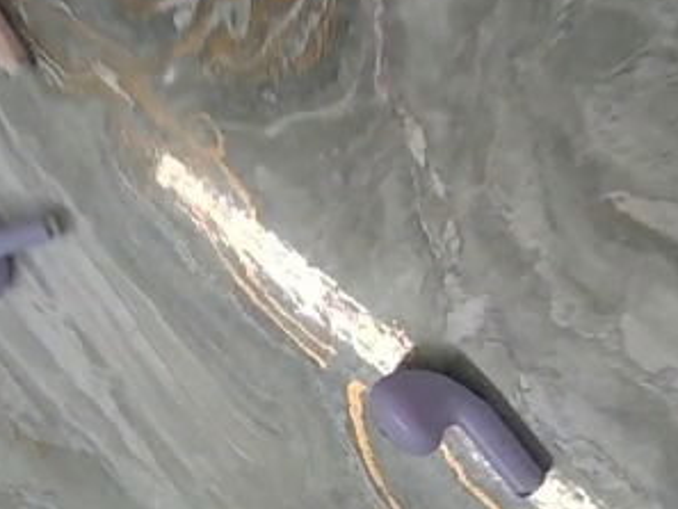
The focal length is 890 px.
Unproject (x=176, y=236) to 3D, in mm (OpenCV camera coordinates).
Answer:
(-33, -4, 180)

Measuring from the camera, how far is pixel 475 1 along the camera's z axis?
142 mm

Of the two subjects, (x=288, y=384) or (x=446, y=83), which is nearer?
(x=446, y=83)

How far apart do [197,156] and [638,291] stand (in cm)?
8.6

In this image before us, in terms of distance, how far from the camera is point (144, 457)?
199 mm

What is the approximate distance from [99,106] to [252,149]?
0.120ft

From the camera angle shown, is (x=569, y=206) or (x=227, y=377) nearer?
(x=569, y=206)

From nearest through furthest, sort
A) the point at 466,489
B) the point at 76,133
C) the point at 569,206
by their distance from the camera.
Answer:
1. the point at 569,206
2. the point at 466,489
3. the point at 76,133

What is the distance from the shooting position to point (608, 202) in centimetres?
14.1

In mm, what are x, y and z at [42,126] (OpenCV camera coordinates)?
(-63, -27, 190)

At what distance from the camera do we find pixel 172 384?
19.0 centimetres

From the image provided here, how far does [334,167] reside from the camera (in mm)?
161

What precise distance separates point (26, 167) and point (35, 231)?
0.01m

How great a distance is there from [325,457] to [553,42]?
9.1 centimetres

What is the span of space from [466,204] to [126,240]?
0.07m

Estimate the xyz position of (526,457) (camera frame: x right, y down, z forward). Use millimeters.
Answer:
(32, 35, 155)

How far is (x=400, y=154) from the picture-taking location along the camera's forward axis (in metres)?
0.15

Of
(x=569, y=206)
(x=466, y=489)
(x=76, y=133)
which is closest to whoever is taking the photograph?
(x=569, y=206)

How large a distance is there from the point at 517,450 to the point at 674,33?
7.4cm

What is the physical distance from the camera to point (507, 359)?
0.508 ft

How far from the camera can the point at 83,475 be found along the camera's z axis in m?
0.21

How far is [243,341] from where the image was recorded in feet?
0.59
